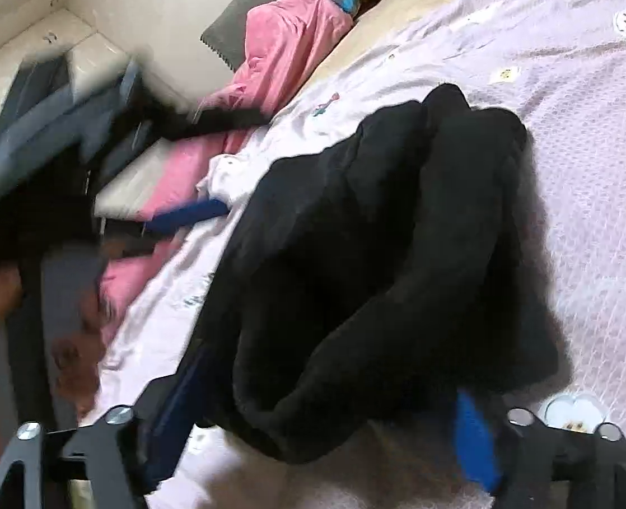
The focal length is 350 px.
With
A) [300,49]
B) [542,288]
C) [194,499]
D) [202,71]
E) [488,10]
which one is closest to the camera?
[542,288]

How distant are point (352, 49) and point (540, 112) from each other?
80.7 centimetres

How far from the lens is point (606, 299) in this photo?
0.096 meters

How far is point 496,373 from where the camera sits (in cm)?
11.4

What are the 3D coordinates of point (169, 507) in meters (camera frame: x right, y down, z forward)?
(-0.121, 0.210, 0.211)

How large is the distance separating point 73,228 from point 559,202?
221mm

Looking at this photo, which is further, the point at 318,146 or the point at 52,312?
the point at 318,146

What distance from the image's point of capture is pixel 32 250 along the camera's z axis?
100 mm

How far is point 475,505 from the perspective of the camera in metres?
0.089

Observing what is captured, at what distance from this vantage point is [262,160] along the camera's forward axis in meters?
0.561

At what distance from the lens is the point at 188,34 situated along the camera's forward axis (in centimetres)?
214.5

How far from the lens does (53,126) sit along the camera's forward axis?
89mm

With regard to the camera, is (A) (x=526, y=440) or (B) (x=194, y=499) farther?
(B) (x=194, y=499)

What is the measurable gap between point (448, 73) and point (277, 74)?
0.829 m

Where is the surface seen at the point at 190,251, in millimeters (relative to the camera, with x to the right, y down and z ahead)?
(-188, -5, 506)

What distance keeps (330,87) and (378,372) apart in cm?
60.5

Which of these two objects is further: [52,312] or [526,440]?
[52,312]

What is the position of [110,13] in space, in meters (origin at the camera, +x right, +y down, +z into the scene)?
(-1.756, -2.073, 2.017)

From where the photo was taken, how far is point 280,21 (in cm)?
110.8

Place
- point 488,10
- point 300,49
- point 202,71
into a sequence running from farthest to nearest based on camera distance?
point 202,71
point 300,49
point 488,10

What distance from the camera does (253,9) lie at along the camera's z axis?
126.6 centimetres

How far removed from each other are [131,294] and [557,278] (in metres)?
0.742

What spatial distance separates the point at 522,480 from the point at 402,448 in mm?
86
